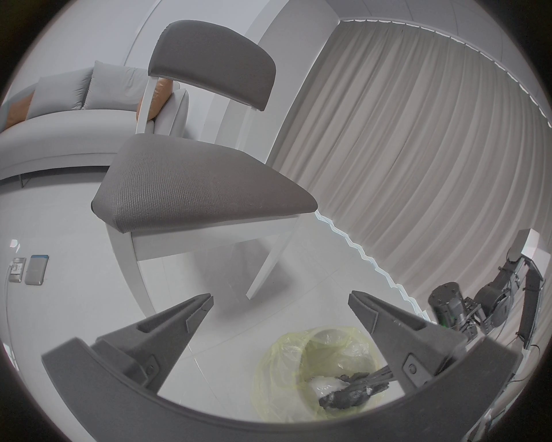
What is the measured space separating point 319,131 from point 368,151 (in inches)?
24.44

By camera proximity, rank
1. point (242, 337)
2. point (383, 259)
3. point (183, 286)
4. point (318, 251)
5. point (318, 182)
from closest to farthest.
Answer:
point (242, 337) → point (183, 286) → point (318, 251) → point (383, 259) → point (318, 182)

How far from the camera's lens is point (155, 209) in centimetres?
11.2

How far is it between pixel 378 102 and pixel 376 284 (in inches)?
69.05

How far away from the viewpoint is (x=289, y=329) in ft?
1.598

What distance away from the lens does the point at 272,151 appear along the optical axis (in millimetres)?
2085

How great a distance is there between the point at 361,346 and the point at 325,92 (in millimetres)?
2271

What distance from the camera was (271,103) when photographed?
5.201 feet

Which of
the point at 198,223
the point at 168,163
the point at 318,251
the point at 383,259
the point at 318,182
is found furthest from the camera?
the point at 318,182

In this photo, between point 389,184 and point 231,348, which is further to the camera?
point 389,184

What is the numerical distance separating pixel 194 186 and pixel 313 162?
66.49 inches

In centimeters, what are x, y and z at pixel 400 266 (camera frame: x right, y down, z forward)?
(111.4, 39.4, 106.9)

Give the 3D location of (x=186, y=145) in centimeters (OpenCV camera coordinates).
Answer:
(-20.8, -17.6, 28.6)

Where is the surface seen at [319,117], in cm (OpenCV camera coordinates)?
(51.2, -125.5, 153.1)

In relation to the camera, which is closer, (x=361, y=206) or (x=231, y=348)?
(x=231, y=348)

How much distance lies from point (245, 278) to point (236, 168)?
0.475 metres

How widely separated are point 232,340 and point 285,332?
19.8 cm

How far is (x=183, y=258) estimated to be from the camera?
1.775 ft

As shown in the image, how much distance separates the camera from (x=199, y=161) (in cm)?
23.7

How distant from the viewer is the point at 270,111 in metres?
1.669

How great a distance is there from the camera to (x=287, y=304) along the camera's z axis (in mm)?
577

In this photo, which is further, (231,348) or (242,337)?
(242,337)

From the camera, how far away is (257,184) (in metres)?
0.257
